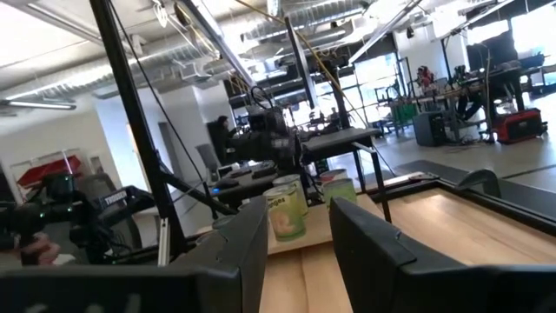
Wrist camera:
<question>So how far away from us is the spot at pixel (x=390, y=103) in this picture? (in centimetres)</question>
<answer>544.4 cm</answer>
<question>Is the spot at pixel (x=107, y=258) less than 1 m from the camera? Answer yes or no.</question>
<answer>yes</answer>
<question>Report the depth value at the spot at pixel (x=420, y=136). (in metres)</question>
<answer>5.072 m</answer>
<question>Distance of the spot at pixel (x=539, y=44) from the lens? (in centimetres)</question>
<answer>403.7 cm</answer>
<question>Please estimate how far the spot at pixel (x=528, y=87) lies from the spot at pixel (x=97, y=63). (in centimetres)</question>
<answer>643.3 cm</answer>
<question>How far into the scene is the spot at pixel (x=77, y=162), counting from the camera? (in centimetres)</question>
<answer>496.3 cm</answer>
